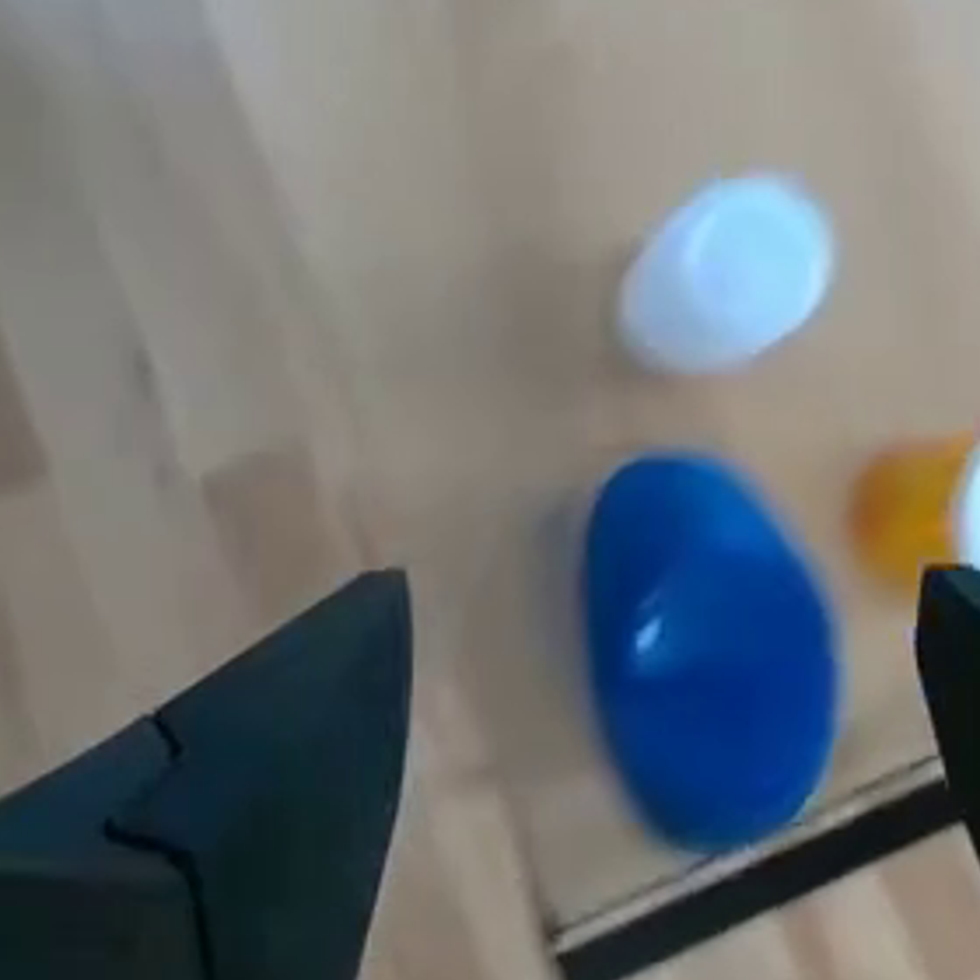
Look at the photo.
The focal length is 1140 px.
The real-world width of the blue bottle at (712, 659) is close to 4.0 centimetres.
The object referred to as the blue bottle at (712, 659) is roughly 6.6 centimetres long.
